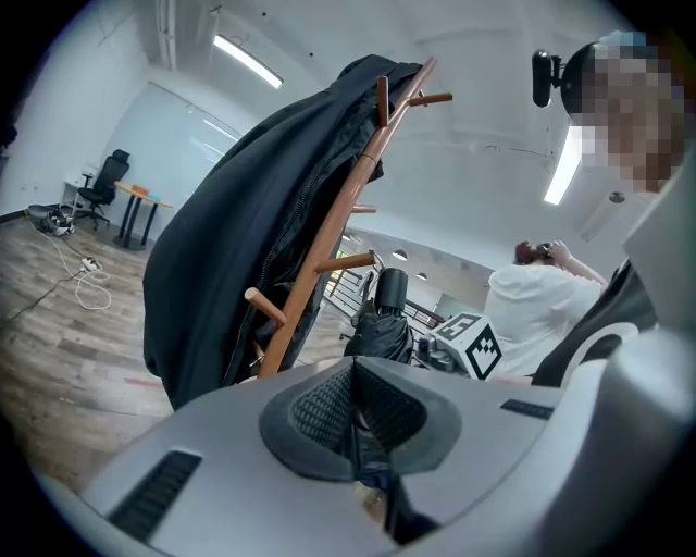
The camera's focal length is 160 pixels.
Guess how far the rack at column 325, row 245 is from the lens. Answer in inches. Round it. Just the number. 10
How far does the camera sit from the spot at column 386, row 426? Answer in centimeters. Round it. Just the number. 7
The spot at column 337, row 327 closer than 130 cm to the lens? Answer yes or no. No.
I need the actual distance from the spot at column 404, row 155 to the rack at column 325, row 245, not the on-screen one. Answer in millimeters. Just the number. 3914
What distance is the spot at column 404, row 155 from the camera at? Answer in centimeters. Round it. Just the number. 294
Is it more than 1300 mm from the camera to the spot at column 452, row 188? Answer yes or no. Yes.
